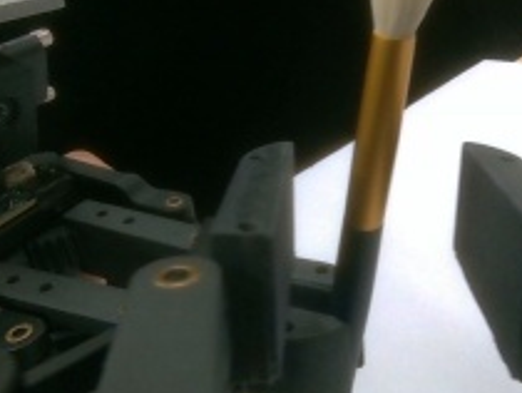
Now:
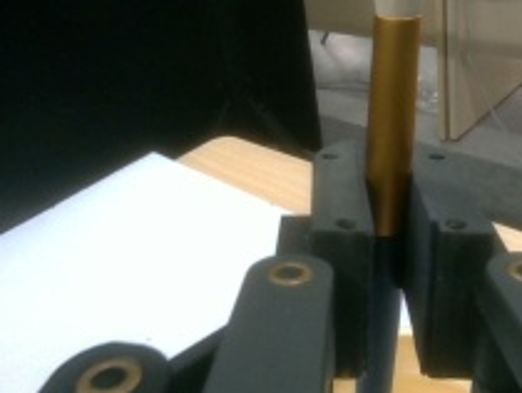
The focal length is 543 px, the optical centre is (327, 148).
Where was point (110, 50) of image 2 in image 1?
hidden
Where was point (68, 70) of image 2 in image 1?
[350, 39]
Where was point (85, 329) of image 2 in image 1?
hidden
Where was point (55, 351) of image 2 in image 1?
hidden
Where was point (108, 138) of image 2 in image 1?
hidden
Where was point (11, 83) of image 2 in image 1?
[307, 53]
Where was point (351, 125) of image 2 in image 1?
out of view
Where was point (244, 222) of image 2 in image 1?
out of view
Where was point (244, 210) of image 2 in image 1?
out of view
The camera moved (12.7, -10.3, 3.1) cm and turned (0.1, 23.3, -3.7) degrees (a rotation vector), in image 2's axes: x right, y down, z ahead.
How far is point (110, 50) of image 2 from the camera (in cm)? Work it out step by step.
Match in image 1: hidden, so can't triangulate
Depth: about 127.9 cm
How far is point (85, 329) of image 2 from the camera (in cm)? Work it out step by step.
Match in image 1: hidden, so can't triangulate
Depth: about 39.2 cm
